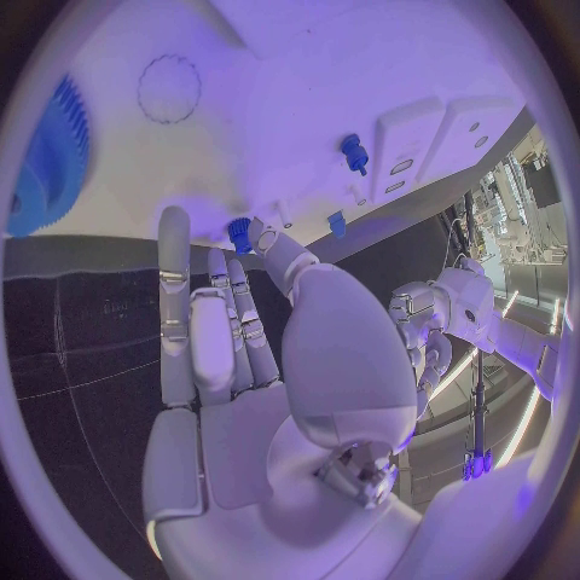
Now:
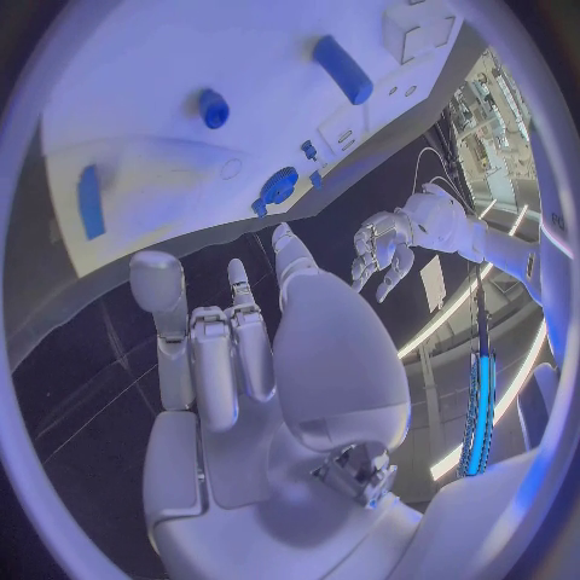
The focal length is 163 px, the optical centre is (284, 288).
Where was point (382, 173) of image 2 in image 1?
[395, 245]
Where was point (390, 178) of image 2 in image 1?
[403, 252]
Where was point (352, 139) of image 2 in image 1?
[404, 178]
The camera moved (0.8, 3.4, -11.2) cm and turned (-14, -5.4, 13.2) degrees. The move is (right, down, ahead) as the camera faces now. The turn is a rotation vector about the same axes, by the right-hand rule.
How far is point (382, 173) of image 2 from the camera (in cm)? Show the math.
Same point in image 1: (395, 245)
Lens distortion: too large to triangulate
Estimated depth: about 55.9 cm
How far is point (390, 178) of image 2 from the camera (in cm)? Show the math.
Same point in image 1: (403, 252)
Lens distortion: too large to triangulate
Estimated depth: about 55.2 cm
